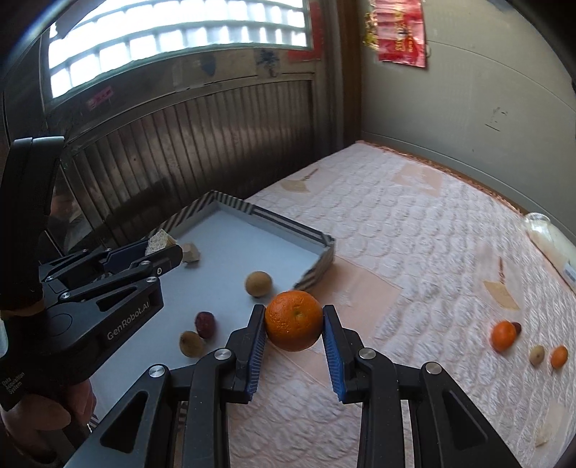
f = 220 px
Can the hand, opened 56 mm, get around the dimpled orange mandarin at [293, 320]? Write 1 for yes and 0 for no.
1
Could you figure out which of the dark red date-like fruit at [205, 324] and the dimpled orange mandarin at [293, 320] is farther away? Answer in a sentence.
The dark red date-like fruit is the farther one.
